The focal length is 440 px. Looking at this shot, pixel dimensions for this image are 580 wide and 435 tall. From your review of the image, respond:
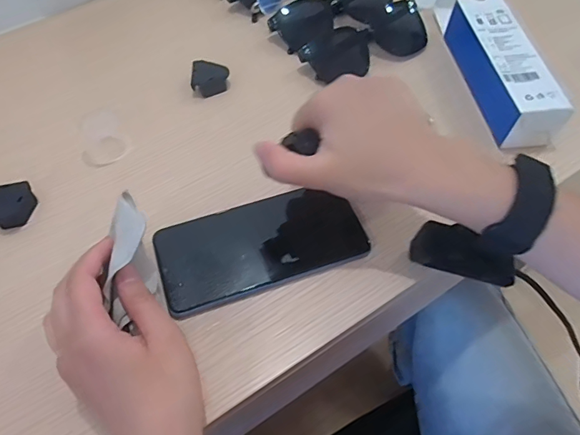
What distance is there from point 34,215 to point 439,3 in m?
0.474

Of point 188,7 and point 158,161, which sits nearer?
point 158,161

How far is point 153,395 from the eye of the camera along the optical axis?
0.240 meters

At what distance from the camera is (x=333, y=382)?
0.971 meters

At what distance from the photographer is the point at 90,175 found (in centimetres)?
38.5

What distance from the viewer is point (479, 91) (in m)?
0.436

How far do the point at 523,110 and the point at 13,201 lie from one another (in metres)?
0.426

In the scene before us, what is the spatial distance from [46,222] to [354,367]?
2.643ft

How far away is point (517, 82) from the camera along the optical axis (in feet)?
1.285

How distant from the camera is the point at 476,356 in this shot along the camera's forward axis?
558 millimetres

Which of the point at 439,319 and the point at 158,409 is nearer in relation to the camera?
the point at 158,409

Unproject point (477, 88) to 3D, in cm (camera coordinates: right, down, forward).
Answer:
(18.0, -12.5, 44.1)

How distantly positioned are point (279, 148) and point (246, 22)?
28.7 cm

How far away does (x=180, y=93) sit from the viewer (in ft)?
1.439

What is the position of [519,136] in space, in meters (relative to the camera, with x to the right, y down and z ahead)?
(0.197, -0.070, 0.398)

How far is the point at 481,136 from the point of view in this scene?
0.428 m

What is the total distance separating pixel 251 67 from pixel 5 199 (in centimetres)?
26.6

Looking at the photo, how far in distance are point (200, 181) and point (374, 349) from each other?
79.2cm

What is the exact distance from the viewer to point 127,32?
1.842 ft

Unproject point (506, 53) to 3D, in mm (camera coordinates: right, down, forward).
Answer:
(193, -148, 411)

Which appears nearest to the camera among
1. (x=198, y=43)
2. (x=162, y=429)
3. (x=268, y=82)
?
(x=162, y=429)

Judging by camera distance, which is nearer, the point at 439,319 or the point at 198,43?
the point at 198,43

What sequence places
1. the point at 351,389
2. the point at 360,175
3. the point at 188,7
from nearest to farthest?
the point at 360,175, the point at 188,7, the point at 351,389
